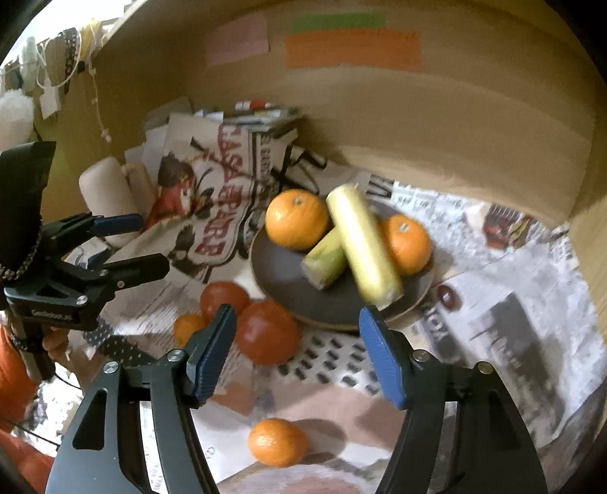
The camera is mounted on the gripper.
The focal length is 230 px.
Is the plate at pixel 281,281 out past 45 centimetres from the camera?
No.
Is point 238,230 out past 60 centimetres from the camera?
No.
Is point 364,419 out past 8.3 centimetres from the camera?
Yes.
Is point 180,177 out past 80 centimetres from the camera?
No.
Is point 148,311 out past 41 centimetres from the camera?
No.
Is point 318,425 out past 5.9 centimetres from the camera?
Yes.
